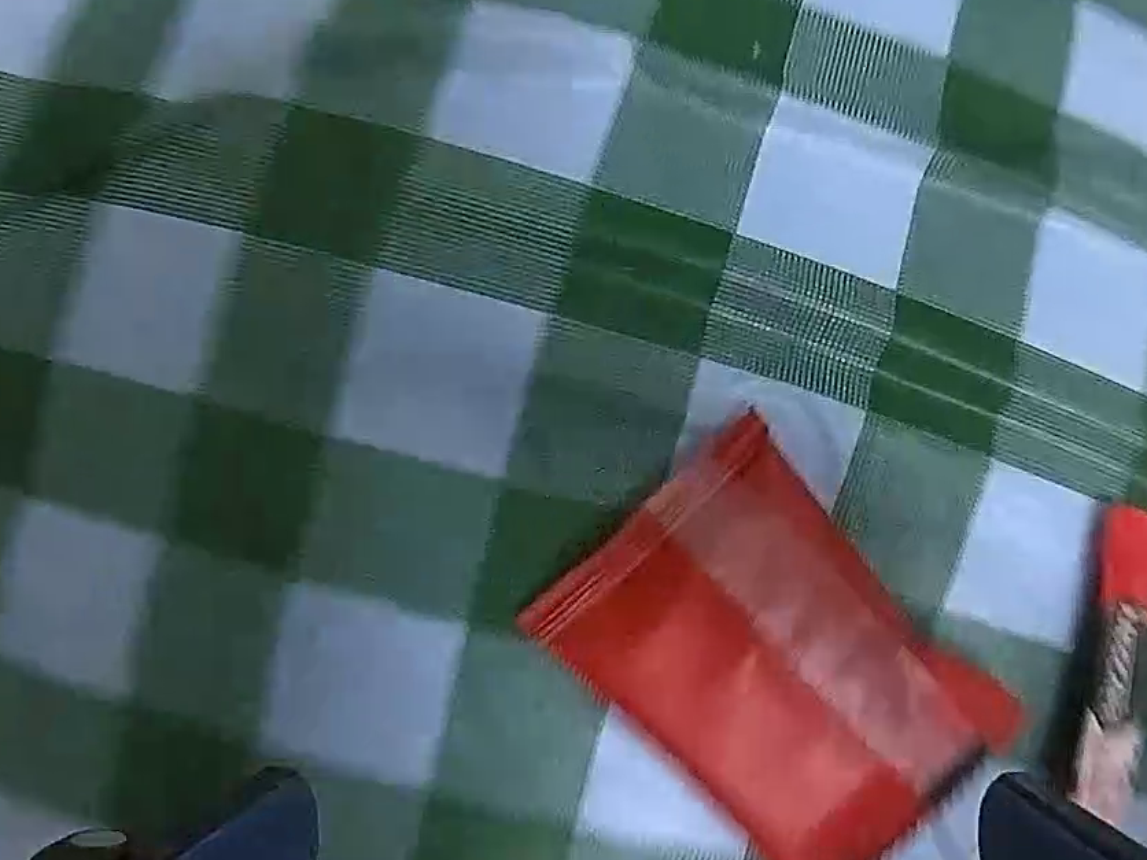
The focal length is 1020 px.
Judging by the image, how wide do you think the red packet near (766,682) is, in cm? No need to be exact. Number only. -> 5
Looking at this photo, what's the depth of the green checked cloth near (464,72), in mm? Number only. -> 181
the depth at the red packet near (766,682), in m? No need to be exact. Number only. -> 0.19
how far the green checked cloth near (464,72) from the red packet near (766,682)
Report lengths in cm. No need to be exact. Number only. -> 13
